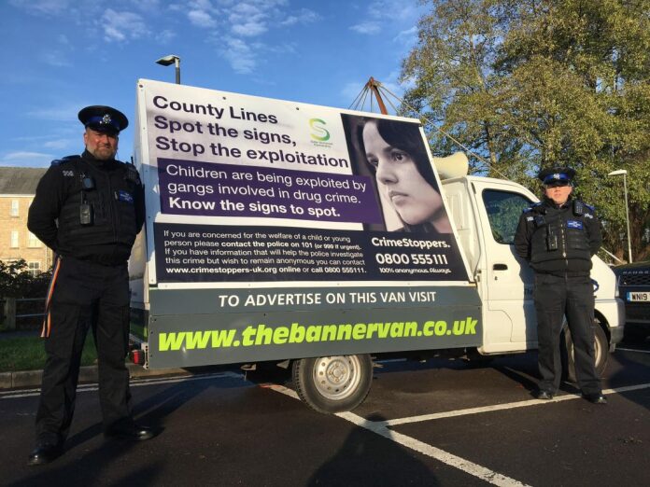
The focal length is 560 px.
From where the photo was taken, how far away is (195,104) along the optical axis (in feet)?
15.0

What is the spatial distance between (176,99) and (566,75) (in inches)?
640

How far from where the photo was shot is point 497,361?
24.8 ft

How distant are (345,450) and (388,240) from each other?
1.80m

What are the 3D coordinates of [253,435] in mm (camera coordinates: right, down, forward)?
(-534, 1433, 4207)

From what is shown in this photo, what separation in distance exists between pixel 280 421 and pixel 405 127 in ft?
9.58

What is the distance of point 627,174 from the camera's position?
17938 millimetres

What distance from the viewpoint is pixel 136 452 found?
3779mm

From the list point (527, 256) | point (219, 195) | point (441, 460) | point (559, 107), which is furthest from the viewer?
point (559, 107)

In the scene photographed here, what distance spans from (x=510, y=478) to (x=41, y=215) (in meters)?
3.33

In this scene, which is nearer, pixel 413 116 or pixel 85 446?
pixel 85 446

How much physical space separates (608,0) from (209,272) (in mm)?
19268

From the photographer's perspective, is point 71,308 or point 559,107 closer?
point 71,308

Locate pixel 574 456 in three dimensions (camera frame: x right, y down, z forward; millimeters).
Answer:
(1613, 1378, 3637)

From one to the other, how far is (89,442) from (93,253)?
4.50ft

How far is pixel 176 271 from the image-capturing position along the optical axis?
3.93 metres

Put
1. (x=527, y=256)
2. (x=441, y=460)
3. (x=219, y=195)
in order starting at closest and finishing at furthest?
1. (x=441, y=460)
2. (x=219, y=195)
3. (x=527, y=256)

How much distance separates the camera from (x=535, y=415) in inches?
184

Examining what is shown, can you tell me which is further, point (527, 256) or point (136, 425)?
point (527, 256)

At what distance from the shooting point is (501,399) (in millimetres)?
5270

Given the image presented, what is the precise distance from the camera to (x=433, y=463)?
3523mm

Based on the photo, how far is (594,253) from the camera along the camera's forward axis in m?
5.32

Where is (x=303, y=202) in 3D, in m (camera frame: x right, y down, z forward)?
(-0.18, -0.33, 4.59)
